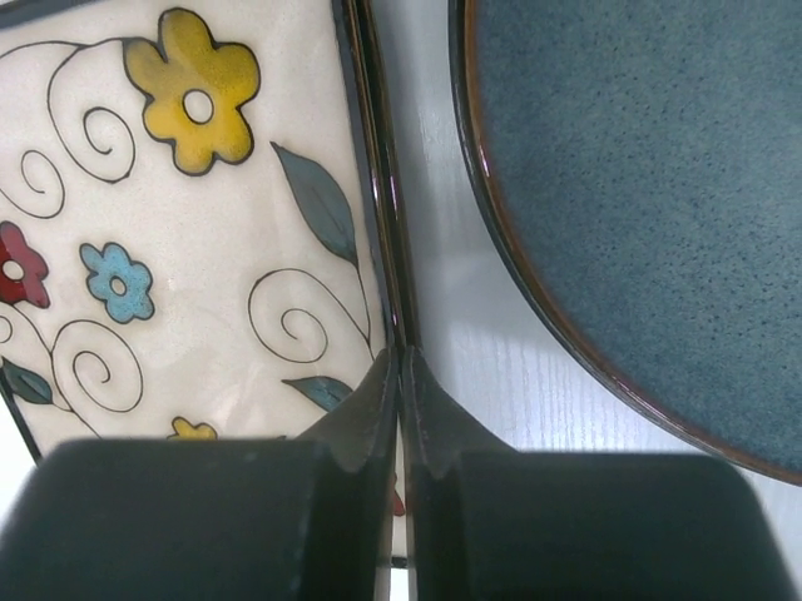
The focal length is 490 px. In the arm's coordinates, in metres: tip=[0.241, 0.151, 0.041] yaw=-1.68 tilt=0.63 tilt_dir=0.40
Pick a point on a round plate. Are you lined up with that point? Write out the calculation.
Round plate: pixel (630, 130)
Spot straight below the gripper: (423, 332)
Error right in the image ≈ 0.056 m
Error up in the image ≈ 0.068 m
Image right, in the arm's axes = (cos(yaw), sin(yaw)) = (cos(-1.68), sin(-1.68)) = (-0.109, -0.994)
Image up, in the arm's axes = (-sin(yaw), cos(yaw)) = (0.994, -0.109)
Move = error right × image right + error up × image up = 0.056 × (-0.109, -0.994) + 0.068 × (0.994, -0.109) = (0.061, -0.063) m
New position = tip + move = (0.241, 0.151) + (0.061, -0.063) = (0.302, 0.088) m
Distance to move = √(0.061² + (-0.063)²) = 0.088 m
Lined up (within 0.02 m)? 0.088 ≥ 0.02, so no
